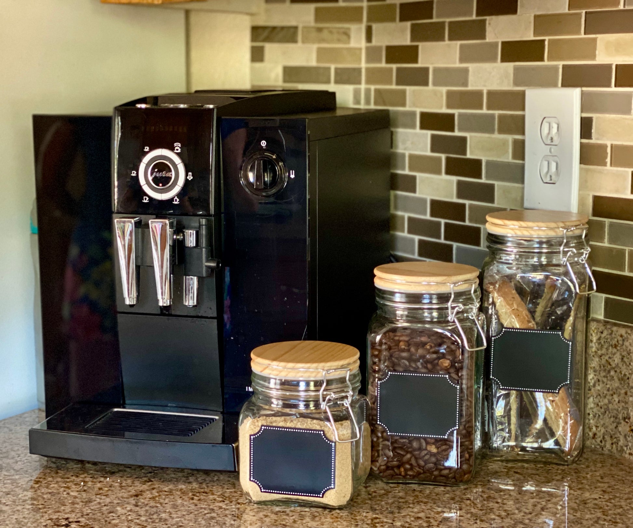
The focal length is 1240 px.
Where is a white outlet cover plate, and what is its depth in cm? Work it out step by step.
Location: (564, 149)
Endpoints: (551, 209), (554, 88)
Apparent span = sqrt((554 - 551)^2 + (209 - 88)^2) = 121 px
Real span ≈ 11.5 cm
Depth = focal length * real span / apparent span = 1240 * 11.5 / 121 = 117.9 cm
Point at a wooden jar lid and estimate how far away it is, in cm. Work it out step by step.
Location: (304, 360)
Endpoints: (250, 361), (357, 358)
Apparent span = sqrt((357 - 250)^2 + (361 - 358)^2) = 107 px
Real span ≈ 8.8 cm
Depth = focal length * real span / apparent span = 1240 * 8.8 / 107 = 102.0 cm
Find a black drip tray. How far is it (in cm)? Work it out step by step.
Location: (149, 423)
Endpoints: (88, 425), (214, 420)
Apparent span = sqrt((214 - 88)^2 + (425 - 420)^2) = 126 px
Real span ≈ 11.3 cm
Depth = focal length * real span / apparent span = 1240 * 11.3 / 126 = 111.2 cm
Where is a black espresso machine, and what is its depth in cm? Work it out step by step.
Location: (203, 262)
Endpoints: (51, 455), (333, 94)
Apparent span = sqrt((333 - 51)^2 + (455 - 94)^2) = 458 px
Real span ≈ 41.1 cm
Depth = focal length * real span / apparent span = 1240 * 41.1 / 458 = 111.3 cm
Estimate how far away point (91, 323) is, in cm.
116.9
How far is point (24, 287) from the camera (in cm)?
127.6
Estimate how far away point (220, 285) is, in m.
1.11
